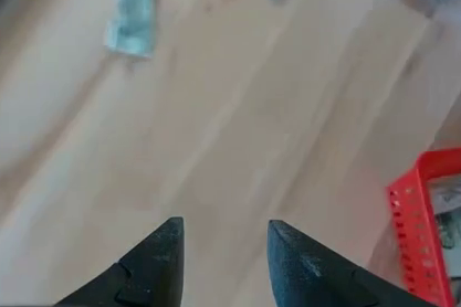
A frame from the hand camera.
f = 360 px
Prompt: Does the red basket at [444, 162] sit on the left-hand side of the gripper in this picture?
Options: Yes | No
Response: No

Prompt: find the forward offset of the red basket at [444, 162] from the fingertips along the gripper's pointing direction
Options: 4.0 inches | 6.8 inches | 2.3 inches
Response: 4.0 inches

